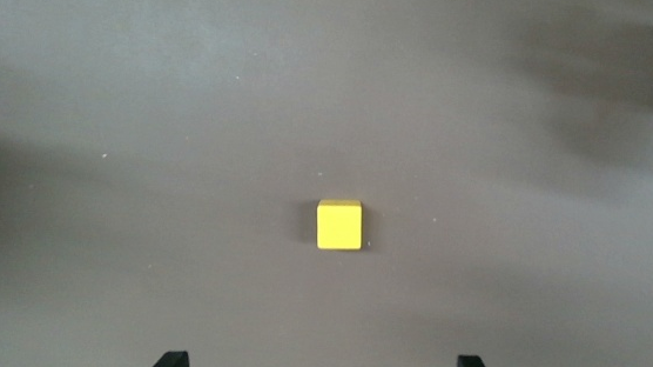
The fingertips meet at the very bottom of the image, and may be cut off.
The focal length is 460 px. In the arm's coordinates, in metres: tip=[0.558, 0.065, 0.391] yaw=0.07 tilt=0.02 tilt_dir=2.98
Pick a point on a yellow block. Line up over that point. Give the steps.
Yellow block: pixel (340, 217)
Where the gripper would land: (351, 218)
Offset right in the picture ≈ -0.014 m
Offset up in the picture ≈ 0.002 m
Picture right, in the arm's axes = (cos(yaw), sin(yaw)) = (cos(0.07), sin(0.07)) = (0.998, 0.070)
Picture up, in the arm's axes = (-sin(yaw), cos(yaw)) = (-0.070, 0.998)
Move = offset right · picture right + offset up · picture up = -0.014 · (0.998, 0.070) + 0.002 · (-0.070, 0.998) = (-0.014, 0.001) m
Goal = tip + move = (0.558, 0.065) + (-0.014, 0.001) = (0.544, 0.066) m
Distance to move = √((-0.014)² + 0.001²) = 0.014 m
Lined up to begin with (within 0.02 m)? 0.014 < 0.02, so yes
